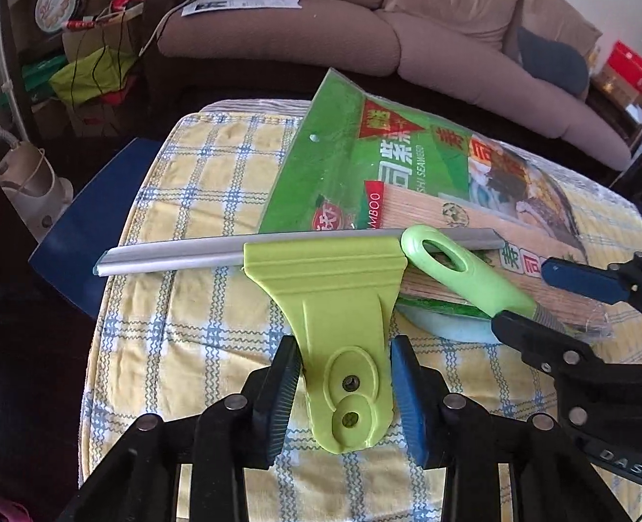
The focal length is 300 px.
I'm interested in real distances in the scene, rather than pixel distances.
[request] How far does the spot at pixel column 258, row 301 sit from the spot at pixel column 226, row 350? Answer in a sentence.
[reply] The real-world distance between the spot at pixel column 226, row 350 and the spot at pixel column 258, row 301 is approximately 2.9 cm.
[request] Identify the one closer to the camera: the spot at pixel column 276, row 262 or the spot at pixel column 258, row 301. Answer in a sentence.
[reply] Looking at the spot at pixel column 276, row 262 and the spot at pixel column 258, row 301, what sits nearer the lens is the spot at pixel column 276, row 262.
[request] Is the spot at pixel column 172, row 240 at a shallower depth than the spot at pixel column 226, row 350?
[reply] nope
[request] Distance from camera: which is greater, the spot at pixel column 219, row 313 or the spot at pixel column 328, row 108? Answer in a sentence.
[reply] Comparing the spot at pixel column 219, row 313 with the spot at pixel column 328, row 108, the object at greater depth is the spot at pixel column 328, row 108.
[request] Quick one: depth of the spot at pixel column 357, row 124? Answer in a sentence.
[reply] Relative to the camera, the spot at pixel column 357, row 124 sits at a depth of 22.3 cm.
